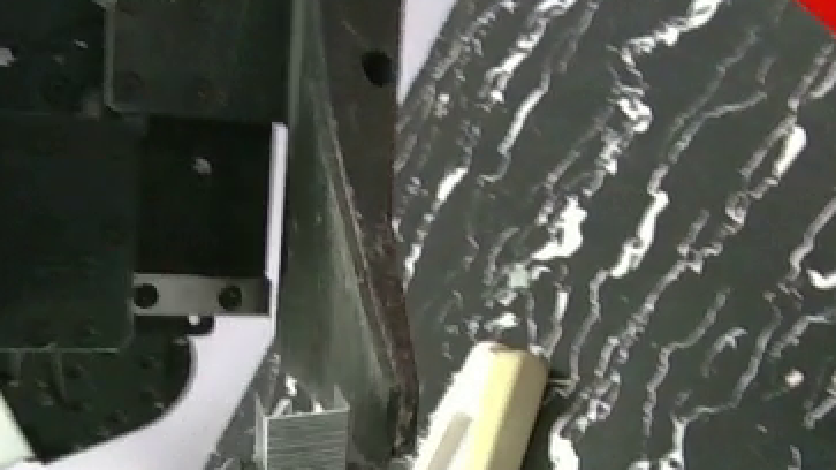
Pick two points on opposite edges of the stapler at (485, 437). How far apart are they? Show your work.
Physical size: about 5.5 cm
Endpoints: (431, 416), (523, 453)
Size in pixels = sqrt((523 - 431)^2 + (453 - 416)^2) = 99 px
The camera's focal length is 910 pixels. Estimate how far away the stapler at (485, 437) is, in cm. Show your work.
Depth = focal length * physical size / size in pixels = 910 * 5.5 / 99 = 50.6 cm
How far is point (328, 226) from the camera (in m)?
0.16
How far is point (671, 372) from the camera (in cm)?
44.7
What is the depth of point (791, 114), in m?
0.45
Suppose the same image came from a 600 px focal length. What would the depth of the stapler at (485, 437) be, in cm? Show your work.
Depth = focal length * physical size / size in pixels = 600 * 5.5 / 99 = 33.3 cm
